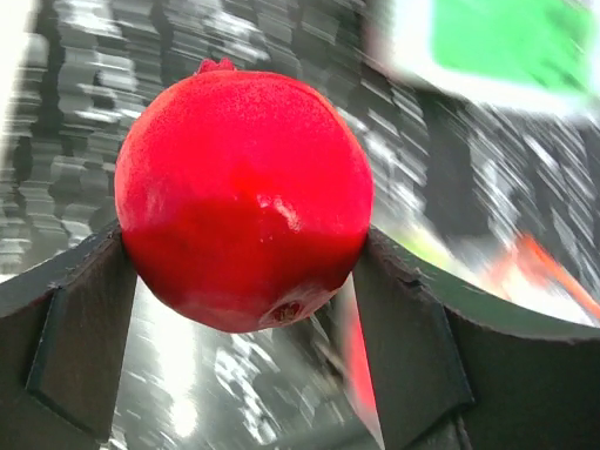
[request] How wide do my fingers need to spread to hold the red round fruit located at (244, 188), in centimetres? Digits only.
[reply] 6.9
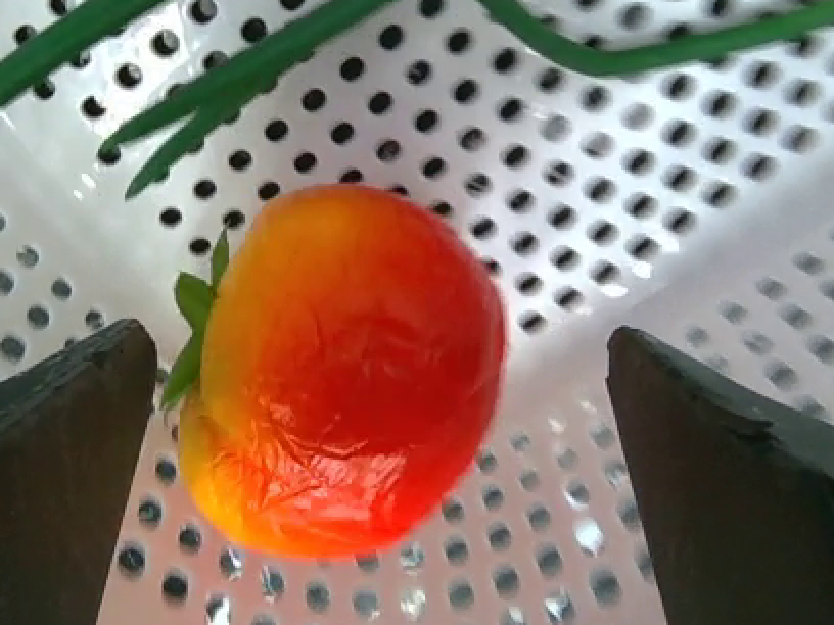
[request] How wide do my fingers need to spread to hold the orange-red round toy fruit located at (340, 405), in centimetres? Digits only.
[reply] 6.0
